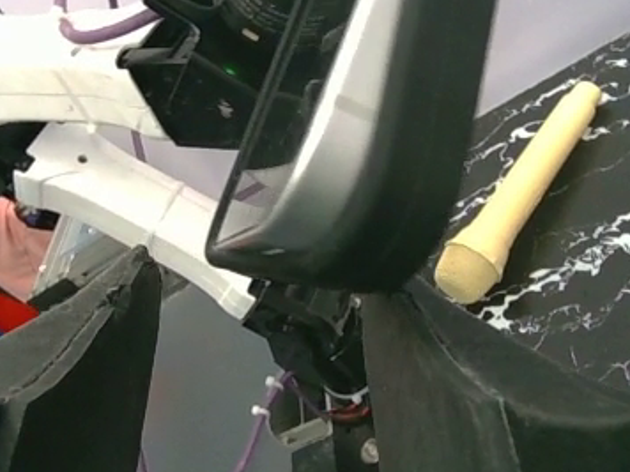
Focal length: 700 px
- distance from camera to the point at (245,105): 12 in
- distance from camera to the point at (69,329): 4 in
- distance from camera to the point at (80,78): 14 in
- distance from camera to the point at (402,411): 4 in
- distance from camera to the point at (551,439): 2 in
- distance from camera to the point at (314,159): 3 in
